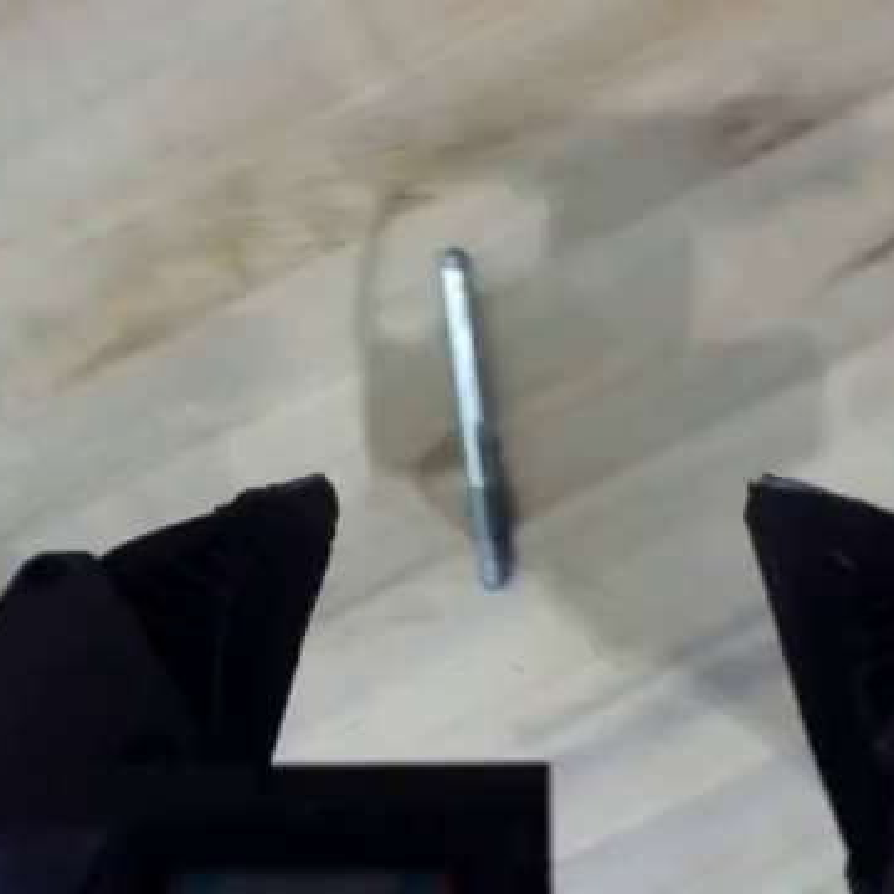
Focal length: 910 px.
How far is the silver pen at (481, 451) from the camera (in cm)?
38.0
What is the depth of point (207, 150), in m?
0.365
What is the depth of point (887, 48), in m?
0.375
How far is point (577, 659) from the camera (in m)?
0.399
